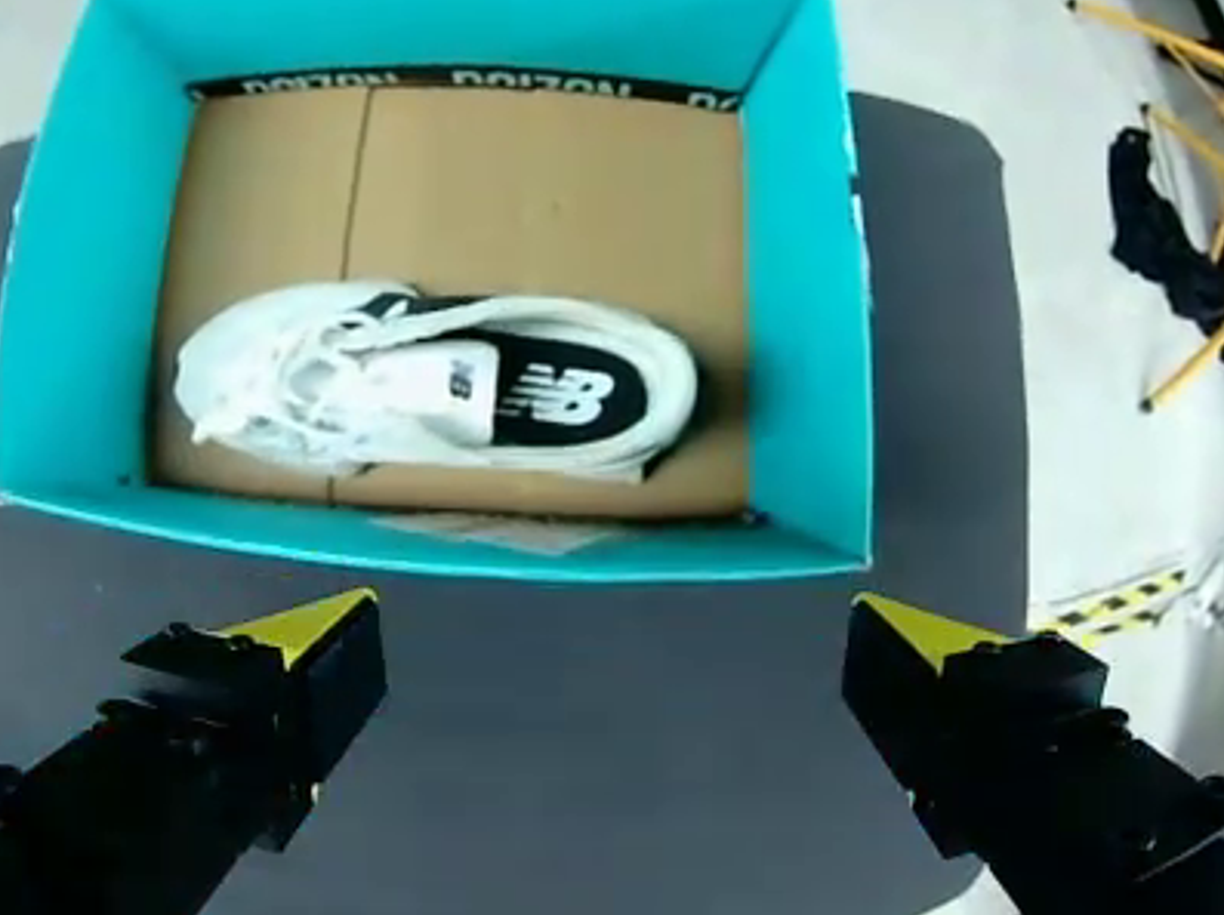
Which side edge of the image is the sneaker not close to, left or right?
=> right
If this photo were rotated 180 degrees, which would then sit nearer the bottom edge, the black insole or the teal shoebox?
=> the teal shoebox
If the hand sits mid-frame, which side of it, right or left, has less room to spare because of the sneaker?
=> left
